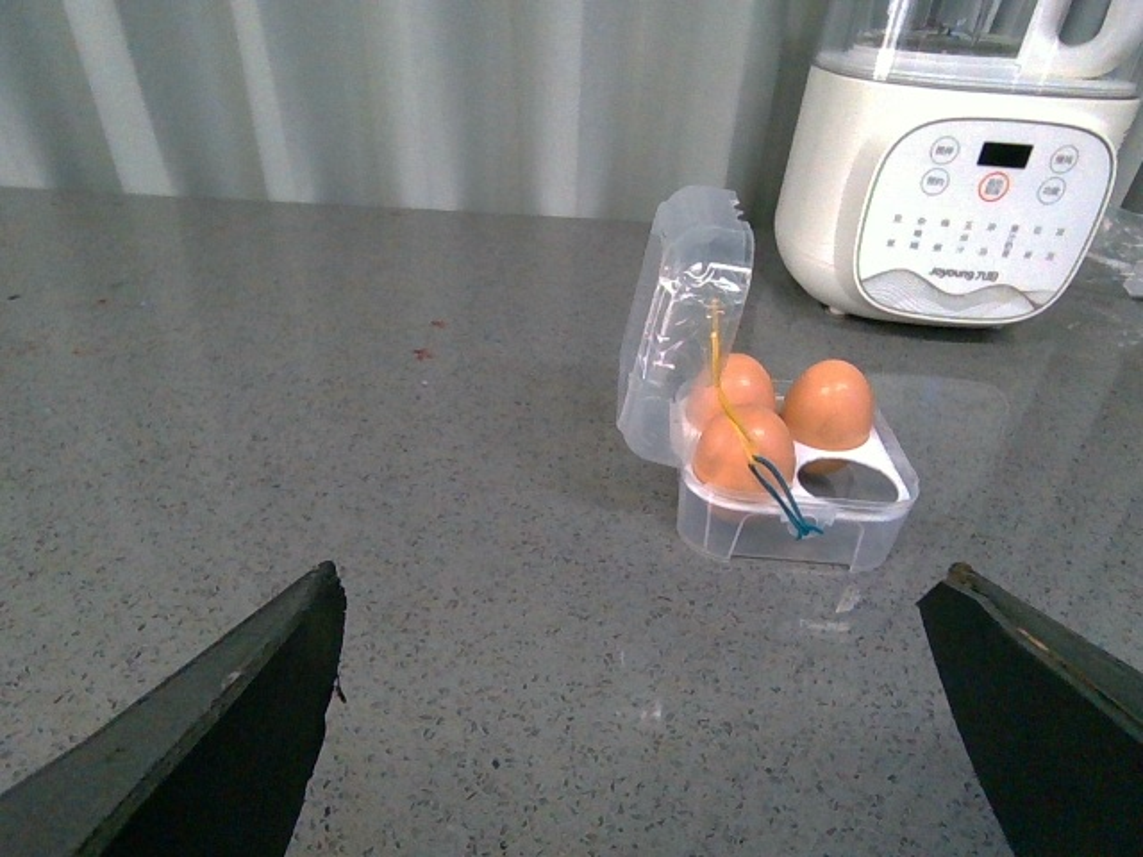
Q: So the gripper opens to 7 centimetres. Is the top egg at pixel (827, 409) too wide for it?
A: no
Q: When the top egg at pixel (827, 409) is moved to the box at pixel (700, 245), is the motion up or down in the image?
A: up
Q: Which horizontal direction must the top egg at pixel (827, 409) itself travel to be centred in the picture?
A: left
